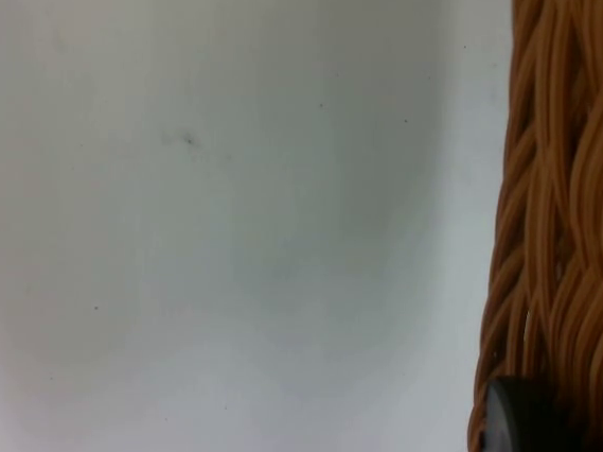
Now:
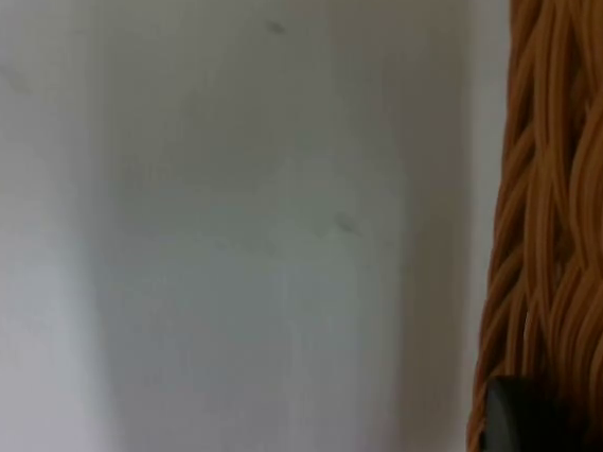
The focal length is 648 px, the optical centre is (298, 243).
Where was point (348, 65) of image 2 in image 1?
[171, 12]
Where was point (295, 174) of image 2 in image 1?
[134, 92]
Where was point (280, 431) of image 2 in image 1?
[138, 295]
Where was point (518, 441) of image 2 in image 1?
on the gripper
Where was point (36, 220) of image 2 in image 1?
out of view
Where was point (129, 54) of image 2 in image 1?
out of view
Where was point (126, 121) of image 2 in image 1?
out of view
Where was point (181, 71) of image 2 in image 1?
[36, 11]
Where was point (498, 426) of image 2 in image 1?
on the gripper
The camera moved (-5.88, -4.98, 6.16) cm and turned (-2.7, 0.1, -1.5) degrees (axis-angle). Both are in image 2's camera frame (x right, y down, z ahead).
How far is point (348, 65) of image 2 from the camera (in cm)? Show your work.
In image 1: (171, 12)
Lens distortion: small
Without the rotation = (171, 12) rotated by (2.7, -0.1, 1.5) degrees = (174, -26)
Shift in x = 174 - 348 = -174 px
Pixels from centre = 174 - 298 = -124 px
Depth = (focal length × move right - pixels from centre × move ahead) / shift = (648 × (-5.88) - (-124) × 6.16) / (-174) = (-3810.24 - (-763.84)) / (-174) = -3046.4 / (-174) = 17.5 cm
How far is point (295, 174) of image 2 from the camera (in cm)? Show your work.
In image 1: (134, 92)
Lens distortion: small
Without the rotation = (134, 92) rotated by (2.7, -0.1, 1.5) degrees = (135, 55)
Shift in x = 135 - 295 = -160 px
Pixels from centre = 135 - 298 = -163 px
Depth = (focal length × move right - pixels from centre × move ahead) / shift = (648 × (-5.88) - (-163) × 6.16) / (-160) = (-3810.24 - (-1004.08)) / (-160) = -2806.16 / (-160) = 17.5 cm
